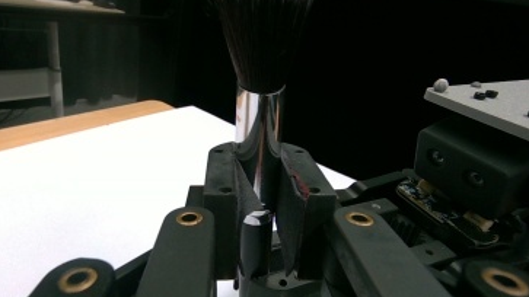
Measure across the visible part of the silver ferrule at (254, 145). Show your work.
Actual size ~ 1.2 cm
Endpoints: (238, 144), (278, 147)
Apparent size = sqrt((278 - 238)**2 + (147 - 144)**2) = 40 px
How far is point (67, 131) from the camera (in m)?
0.476
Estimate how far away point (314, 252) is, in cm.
8.1
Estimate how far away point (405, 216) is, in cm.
16.5
